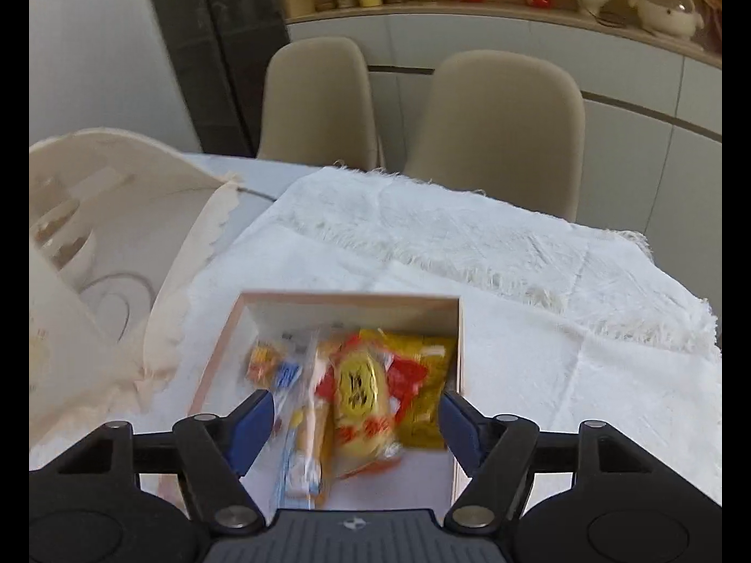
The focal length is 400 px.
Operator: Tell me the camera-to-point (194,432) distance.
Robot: approximately 8 centimeters
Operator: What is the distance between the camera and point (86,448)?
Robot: approximately 6 centimeters
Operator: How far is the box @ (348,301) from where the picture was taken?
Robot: approximately 34 centimeters
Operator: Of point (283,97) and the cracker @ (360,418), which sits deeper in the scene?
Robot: point (283,97)
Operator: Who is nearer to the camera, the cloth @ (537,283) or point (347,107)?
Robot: the cloth @ (537,283)
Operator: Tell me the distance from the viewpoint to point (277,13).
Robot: approximately 123 centimeters
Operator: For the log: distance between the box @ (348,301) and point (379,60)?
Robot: approximately 109 centimeters
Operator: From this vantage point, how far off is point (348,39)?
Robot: approximately 111 centimeters
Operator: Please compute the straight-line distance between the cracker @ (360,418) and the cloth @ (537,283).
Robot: approximately 24 centimeters
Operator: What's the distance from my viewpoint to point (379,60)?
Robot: approximately 115 centimeters
